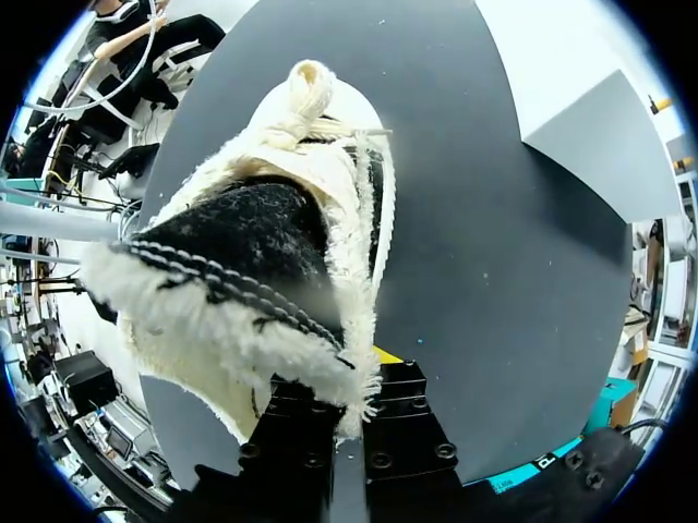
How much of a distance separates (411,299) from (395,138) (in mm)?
118

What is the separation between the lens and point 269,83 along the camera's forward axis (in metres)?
0.16

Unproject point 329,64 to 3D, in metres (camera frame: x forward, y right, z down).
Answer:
(0.156, -0.017, -0.178)

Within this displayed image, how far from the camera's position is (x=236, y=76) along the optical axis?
0.16 m

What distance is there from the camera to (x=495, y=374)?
14.9 cm

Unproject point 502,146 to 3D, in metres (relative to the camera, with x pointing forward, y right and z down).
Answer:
(0.152, 0.136, -0.098)

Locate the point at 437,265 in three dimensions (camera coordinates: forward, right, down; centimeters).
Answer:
(15.2, 6.2, 0.5)

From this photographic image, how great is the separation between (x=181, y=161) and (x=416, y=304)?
23.2cm

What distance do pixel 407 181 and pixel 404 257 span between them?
5.4 centimetres

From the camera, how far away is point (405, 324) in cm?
15.1

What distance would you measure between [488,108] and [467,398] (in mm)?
262

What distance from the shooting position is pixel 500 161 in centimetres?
15.2

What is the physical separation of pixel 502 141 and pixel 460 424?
257 millimetres

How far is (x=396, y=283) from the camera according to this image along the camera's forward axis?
5.97 inches

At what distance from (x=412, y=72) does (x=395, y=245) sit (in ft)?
0.54

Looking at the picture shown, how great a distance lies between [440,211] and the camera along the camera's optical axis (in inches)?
6.00

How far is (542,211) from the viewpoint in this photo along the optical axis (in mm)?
151

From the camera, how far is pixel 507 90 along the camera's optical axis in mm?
153
